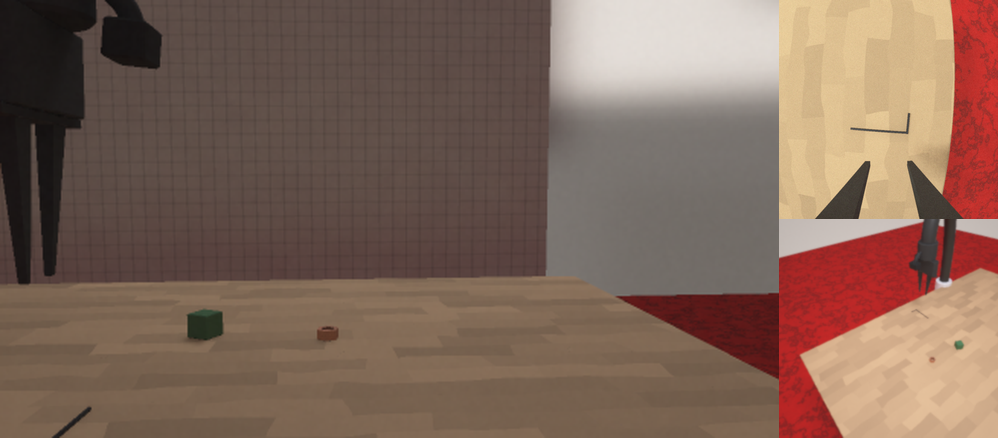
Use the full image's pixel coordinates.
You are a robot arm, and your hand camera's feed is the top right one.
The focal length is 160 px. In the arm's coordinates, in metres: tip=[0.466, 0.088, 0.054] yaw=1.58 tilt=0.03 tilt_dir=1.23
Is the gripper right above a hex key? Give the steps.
Hex key: pixel (885, 131)
Spot straight below the gripper: (886, 133)
Gap right in the picture ≈ -0.001 m
Gap up in the picture ≈ 0.005 m
Picture right, in the arm's axes = (cos(yaw), sin(yaw)) = (cos(1.58), sin(1.58)) = (-0.009, 1.000)
Picture up, in the arm's axes = (-sin(yaw), cos(yaw)) = (-1.000, -0.009)
Move = gap right × picture right + gap up × picture up = -0.001 × (-0.009, 1.000) + 0.005 × (-1.000, -0.009) = (-0.005, -0.001) m
New position = tip + move = (0.466, 0.088) + (-0.005, -0.001) = (0.461, 0.087) m
Distance to move = √((-0.005)² + (-0.001)²) = 0.005 m
Lined up (within 0.02 m)? 0.005 < 0.02, so yes
